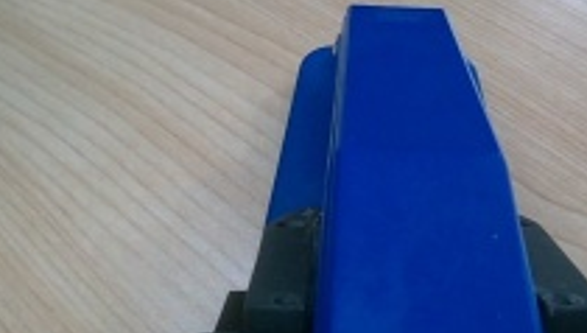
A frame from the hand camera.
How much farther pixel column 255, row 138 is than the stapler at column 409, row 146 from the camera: 2.9 inches.
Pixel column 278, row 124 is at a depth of 6.6 inches.
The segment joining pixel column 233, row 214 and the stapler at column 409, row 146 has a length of 2.6 inches.
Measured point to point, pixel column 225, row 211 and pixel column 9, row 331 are 2.1 inches apart.
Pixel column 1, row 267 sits 5.5 inches from the camera.
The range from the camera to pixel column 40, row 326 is 5.1 inches.
